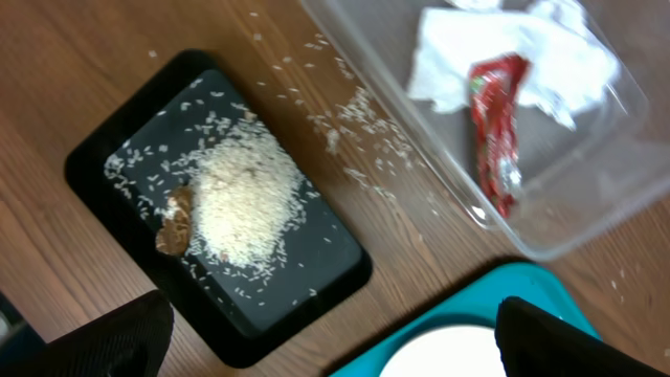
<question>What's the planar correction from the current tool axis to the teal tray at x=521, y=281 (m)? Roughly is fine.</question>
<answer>The alignment correction needed for the teal tray at x=521, y=281 in the gripper frame is 0.19 meters to the right and 0.17 meters down.</answer>
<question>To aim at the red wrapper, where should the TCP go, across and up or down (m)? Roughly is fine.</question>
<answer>I'd say 0.14 meters to the right and 0.03 meters up.</answer>
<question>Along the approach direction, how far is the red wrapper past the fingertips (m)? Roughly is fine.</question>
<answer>Close to 0.23 meters.</answer>
